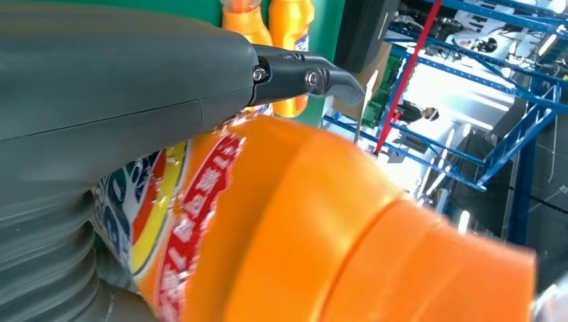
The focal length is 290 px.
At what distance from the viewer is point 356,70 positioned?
768mm

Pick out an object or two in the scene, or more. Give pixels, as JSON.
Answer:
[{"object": "bottle", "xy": [301, 227]}]
